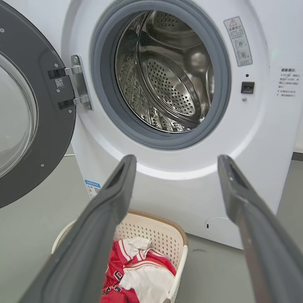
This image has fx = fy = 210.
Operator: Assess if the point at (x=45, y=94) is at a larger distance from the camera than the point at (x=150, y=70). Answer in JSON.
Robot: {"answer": false}
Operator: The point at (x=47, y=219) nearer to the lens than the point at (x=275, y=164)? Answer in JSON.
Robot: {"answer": false}
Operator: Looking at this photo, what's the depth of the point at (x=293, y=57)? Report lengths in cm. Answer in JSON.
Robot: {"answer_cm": 30.1}
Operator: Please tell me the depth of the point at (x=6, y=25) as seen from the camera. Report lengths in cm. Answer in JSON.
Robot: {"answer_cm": 41.9}
